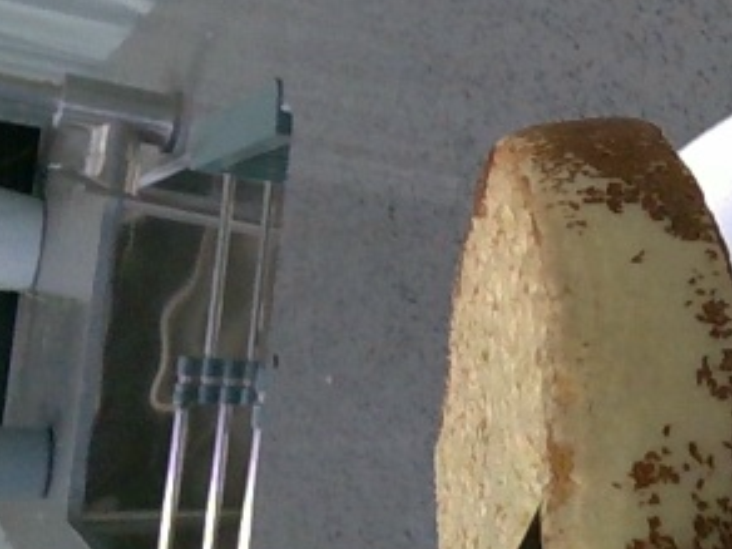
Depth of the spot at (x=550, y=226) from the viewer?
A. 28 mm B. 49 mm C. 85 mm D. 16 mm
C. 85 mm
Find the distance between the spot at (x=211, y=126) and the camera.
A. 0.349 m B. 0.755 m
B. 0.755 m
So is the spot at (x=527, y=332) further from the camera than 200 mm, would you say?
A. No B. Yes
A. No
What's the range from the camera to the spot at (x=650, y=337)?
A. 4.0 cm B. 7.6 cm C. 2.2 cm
B. 7.6 cm
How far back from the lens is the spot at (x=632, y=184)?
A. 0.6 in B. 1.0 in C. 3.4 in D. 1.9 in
C. 3.4 in
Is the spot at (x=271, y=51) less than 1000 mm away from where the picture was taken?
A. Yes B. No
A. Yes
